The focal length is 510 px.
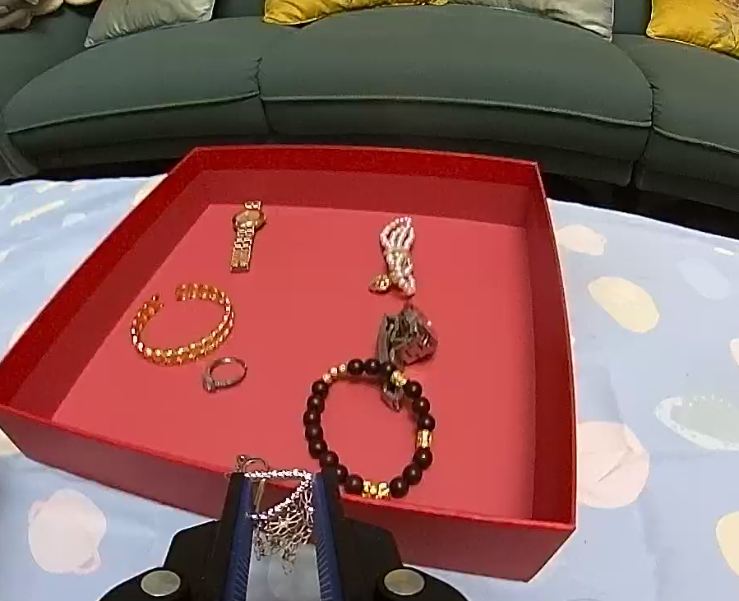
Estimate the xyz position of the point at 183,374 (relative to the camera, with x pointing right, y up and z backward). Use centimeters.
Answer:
(-9.4, -3.7, -24.2)

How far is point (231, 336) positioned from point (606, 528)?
20.7 centimetres

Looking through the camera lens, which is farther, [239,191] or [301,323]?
[239,191]

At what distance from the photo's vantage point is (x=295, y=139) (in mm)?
922

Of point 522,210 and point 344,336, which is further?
point 522,210

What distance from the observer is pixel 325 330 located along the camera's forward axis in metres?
0.264

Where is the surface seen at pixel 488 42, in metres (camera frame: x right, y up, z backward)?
(0.229, 0.463, -0.813)

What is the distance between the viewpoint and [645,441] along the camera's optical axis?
0.675 ft

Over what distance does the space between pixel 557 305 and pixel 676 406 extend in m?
0.089

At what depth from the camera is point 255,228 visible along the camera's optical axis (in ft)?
1.098

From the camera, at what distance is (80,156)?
40.13 inches

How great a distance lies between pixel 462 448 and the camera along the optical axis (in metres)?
0.207

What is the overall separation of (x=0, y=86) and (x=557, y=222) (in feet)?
4.282

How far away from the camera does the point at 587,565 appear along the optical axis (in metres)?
0.165

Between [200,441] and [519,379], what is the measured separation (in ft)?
0.500

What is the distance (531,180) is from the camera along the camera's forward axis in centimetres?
30.7

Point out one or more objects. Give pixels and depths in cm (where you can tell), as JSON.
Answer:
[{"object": "dark round-bead bracelet", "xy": [367, 430]}, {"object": "gold link watch", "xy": [246, 237], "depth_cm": 32.7}, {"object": "matching lacy earring", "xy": [285, 520], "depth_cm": 11.6}, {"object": "small ring", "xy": [225, 374]}, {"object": "shallow red cardboard box", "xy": [556, 348], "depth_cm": 20.2}, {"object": "twisted gold bangle", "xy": [187, 325]}]

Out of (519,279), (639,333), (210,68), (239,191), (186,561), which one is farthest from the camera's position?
(210,68)
